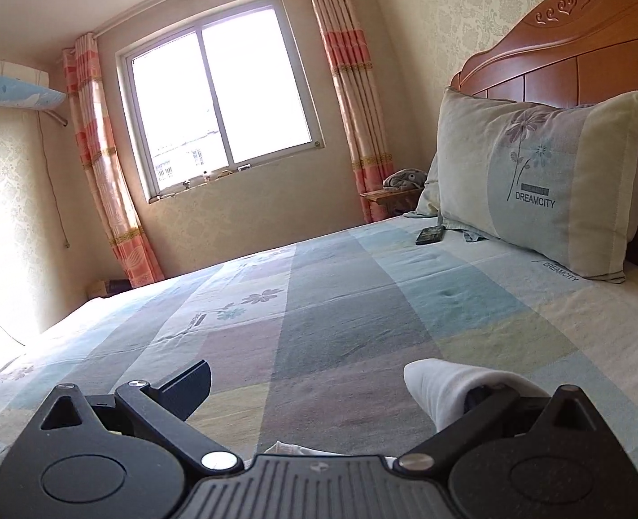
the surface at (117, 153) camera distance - 2159 mm
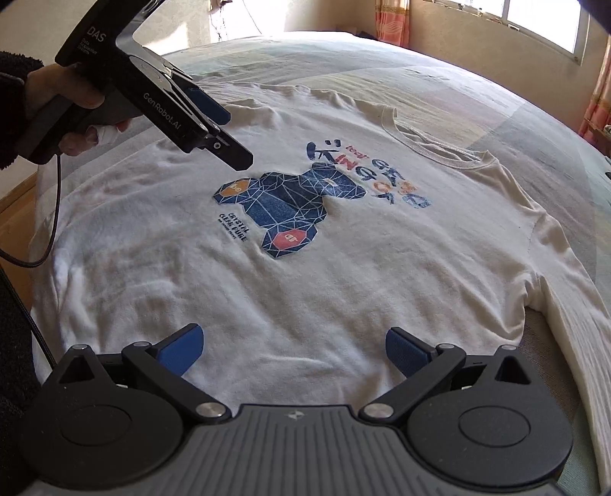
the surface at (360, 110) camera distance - 376 mm
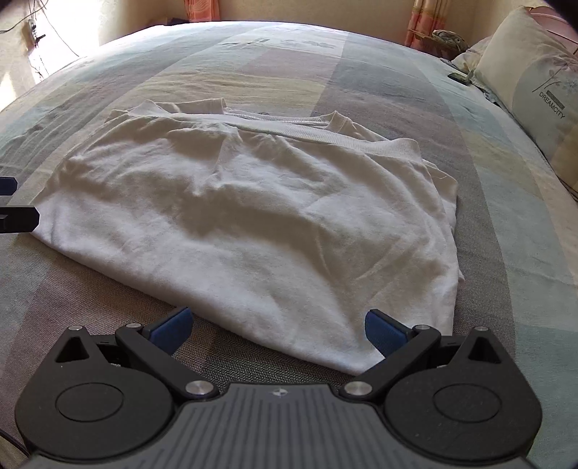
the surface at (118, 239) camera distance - 190 mm
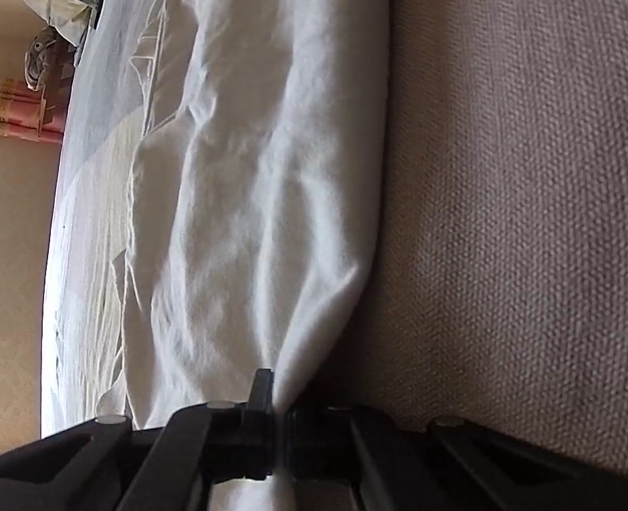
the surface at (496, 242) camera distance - 97 mm
